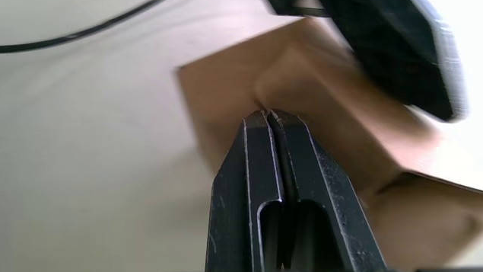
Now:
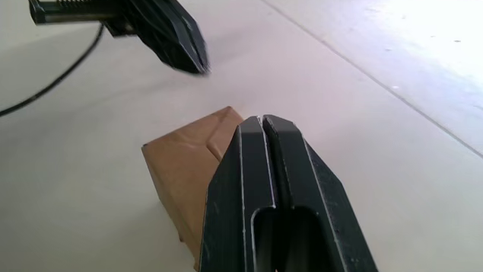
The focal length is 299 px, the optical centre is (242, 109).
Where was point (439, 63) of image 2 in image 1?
out of view
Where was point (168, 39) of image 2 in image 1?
moved
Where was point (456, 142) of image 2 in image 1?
out of view
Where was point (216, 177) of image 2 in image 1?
on the gripper
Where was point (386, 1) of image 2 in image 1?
out of view
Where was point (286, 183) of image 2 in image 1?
on the gripper
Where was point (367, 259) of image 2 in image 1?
on the gripper
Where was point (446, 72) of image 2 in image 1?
out of view
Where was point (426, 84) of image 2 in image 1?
out of view
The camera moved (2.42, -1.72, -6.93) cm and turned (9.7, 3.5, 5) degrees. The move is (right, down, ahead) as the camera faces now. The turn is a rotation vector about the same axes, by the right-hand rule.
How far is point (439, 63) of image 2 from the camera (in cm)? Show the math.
Match in image 1: out of view, so can't triangulate
Depth ~ 35.6 cm
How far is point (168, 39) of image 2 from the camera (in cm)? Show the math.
Match in image 1: it moved, so can't triangulate
Depth ~ 18.1 cm
